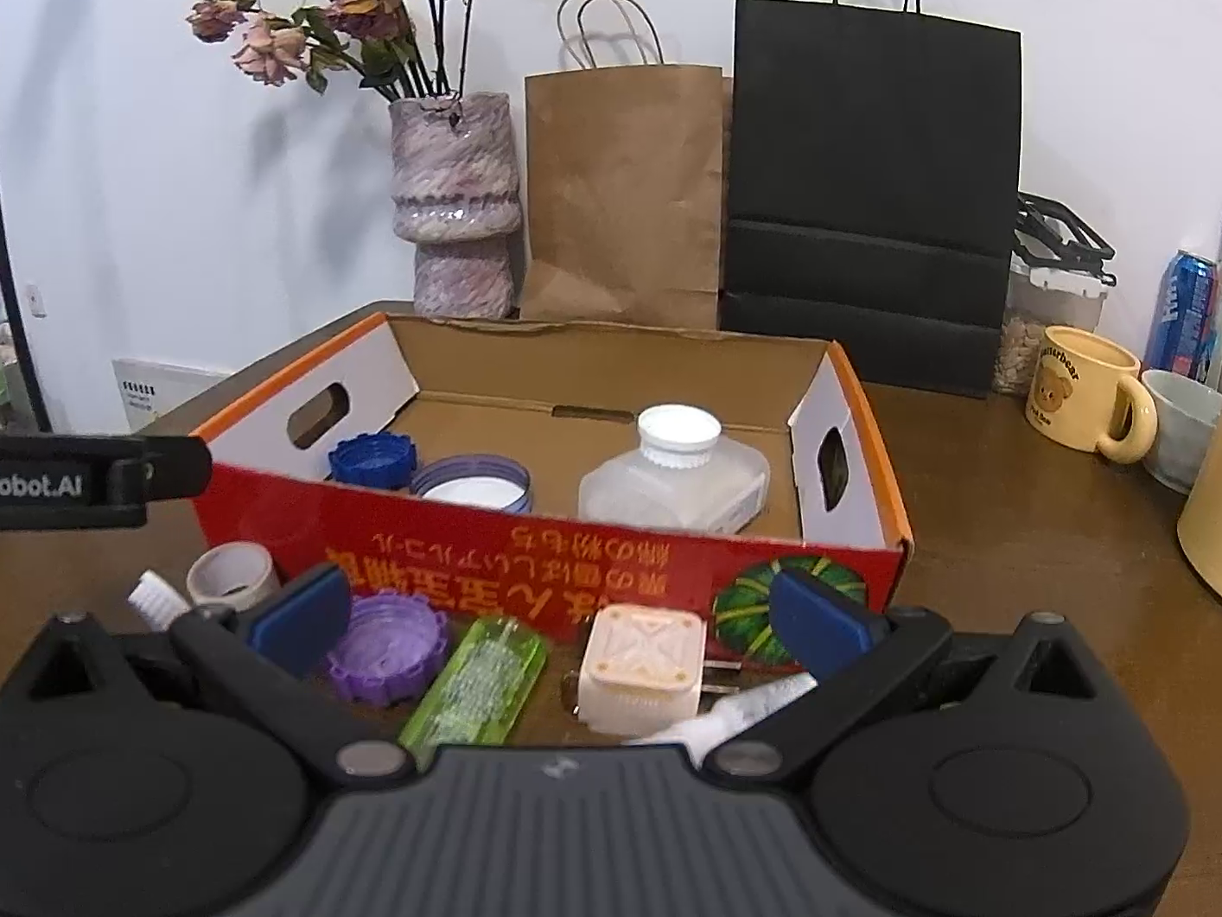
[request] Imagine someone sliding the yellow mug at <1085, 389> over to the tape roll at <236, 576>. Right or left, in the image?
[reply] left
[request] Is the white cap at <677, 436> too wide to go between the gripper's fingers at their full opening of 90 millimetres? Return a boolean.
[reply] false
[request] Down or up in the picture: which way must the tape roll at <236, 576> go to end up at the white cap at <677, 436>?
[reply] up
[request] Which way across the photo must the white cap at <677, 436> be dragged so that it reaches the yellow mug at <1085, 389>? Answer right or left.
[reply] right
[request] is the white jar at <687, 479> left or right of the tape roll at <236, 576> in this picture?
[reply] right
